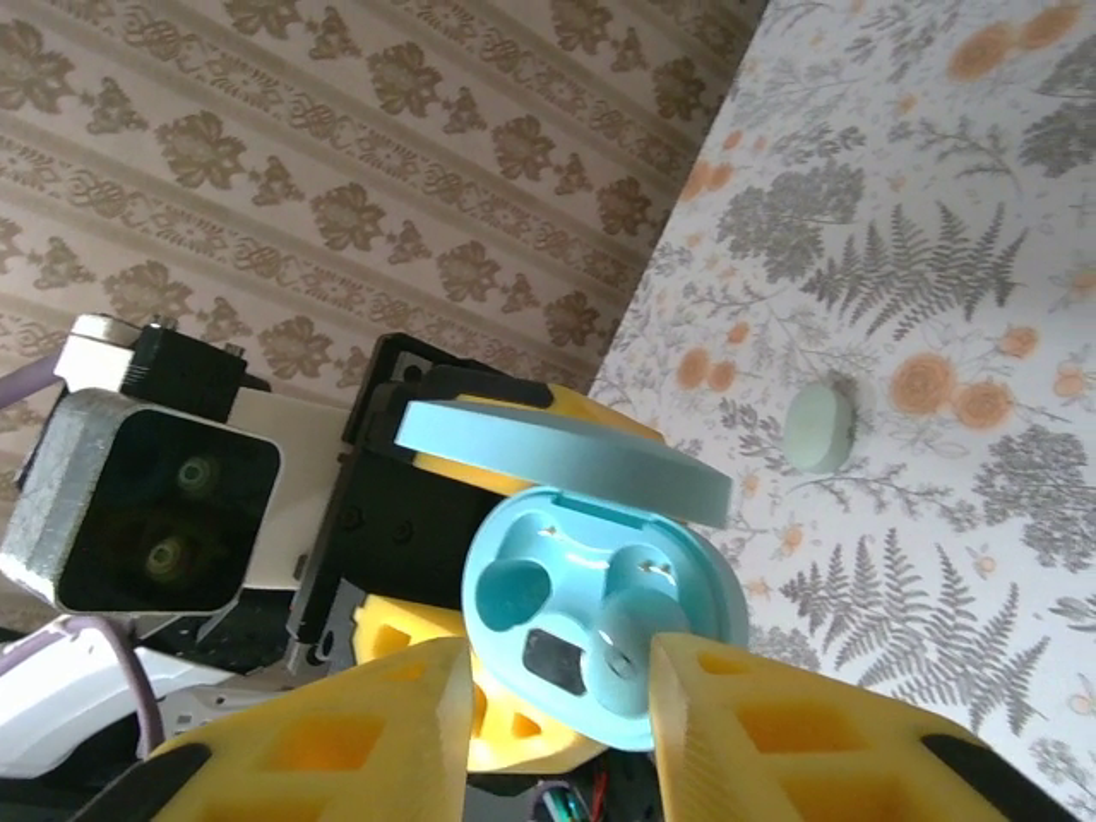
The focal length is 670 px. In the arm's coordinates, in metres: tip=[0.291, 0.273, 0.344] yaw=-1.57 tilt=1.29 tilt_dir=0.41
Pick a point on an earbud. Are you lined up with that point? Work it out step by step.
Earbud: pixel (620, 643)
Going straight down, the gripper lands: right of the picture
Gap right in the picture ~ -0.005 m
Gap up in the picture ~ 0.007 m
Picture right, in the arm's axes = (cos(yaw), sin(yaw)) = (cos(-1.57), sin(-1.57)) = (0.001, -1.000)
Picture up, in the arm's axes = (-sin(yaw), cos(yaw)) = (1.000, 0.001)
Move = gap right * picture right + gap up * picture up = -0.005 * (0.001, -1.000) + 0.007 * (1.000, 0.001) = (0.007, 0.005) m
Goal = tip + move = (0.291, 0.273) + (0.007, 0.005) = (0.298, 0.278) m
Length of the move = sqrt(0.007**2 + 0.005**2) = 0.009 m
Lined up (within 0.02 m)? 0.009 < 0.02, so yes
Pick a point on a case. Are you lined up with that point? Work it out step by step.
Case: pixel (600, 591)
Going straight down, the gripper lands: right of the picture
Gap right in the picture ~ -0.008 m
Gap up in the picture ~ 0.017 m
Picture right, in the arm's axes = (cos(yaw), sin(yaw)) = (cos(-1.57), sin(-1.57)) = (0.001, -1.000)
Picture up, in the arm's axes = (-sin(yaw), cos(yaw)) = (1.000, 0.001)
Move = gap right * picture right + gap up * picture up = -0.008 * (0.001, -1.000) + 0.017 * (1.000, 0.001) = (0.017, 0.008) m
Goal = tip + move = (0.291, 0.273) + (0.017, 0.008) = (0.308, 0.281) m
Length of the move = sqrt(0.017**2 + 0.008**2) = 0.019 m
Lined up (within 0.02 m)? 0.019 < 0.02, so yes
